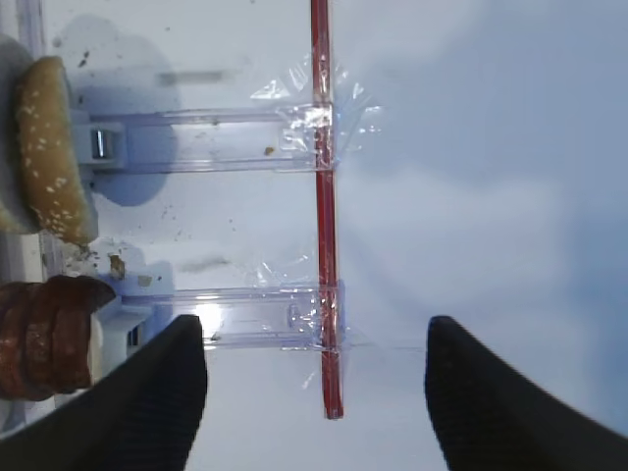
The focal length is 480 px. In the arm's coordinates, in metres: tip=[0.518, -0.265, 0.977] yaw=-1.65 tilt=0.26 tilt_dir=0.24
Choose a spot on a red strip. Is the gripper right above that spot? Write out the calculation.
Red strip: pixel (324, 195)
Where the gripper would land: (337, 239)
Error right in the image: about -0.008 m
Error up in the image: about 0.025 m
Image right, in the arm's axes = (cos(yaw), sin(yaw)) = (cos(-1.65), sin(-1.65)) = (-0.079, -0.997)
Image up, in the arm's axes = (-sin(yaw), cos(yaw)) = (0.997, -0.079)
Move = error right * image right + error up * image up = -0.008 * (-0.079, -0.997) + 0.025 * (0.997, -0.079) = (0.026, 0.006) m
Goal = tip + move = (0.518, -0.265) + (0.026, 0.006) = (0.544, -0.259) m
Distance to move = sqrt(0.026^2 + 0.006^2) = 0.027 m
Lined up (within 0.02 m)? 0.027 >= 0.02, so no
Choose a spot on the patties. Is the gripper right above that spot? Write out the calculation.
Patties: pixel (43, 334)
Where the gripper would land: (337, 239)
Error right in the image: about -0.139 m
Error up in the image: about -0.039 m
Image right, in the arm's axes = (cos(yaw), sin(yaw)) = (cos(-1.65), sin(-1.65)) = (-0.079, -0.997)
Image up, in the arm's axes = (-sin(yaw), cos(yaw)) = (0.997, -0.079)
Move = error right * image right + error up * image up = -0.139 * (-0.079, -0.997) + (-0.039) * (0.997, -0.079) = (-0.028, 0.142) m
Goal = tip + move = (0.518, -0.265) + (-0.028, 0.142) = (0.490, -0.123) m
Distance to move = sqrt((-0.028)^2 + 0.142^2) = 0.145 m
Lined up (within 0.02 m)? 0.145 >= 0.02, so no
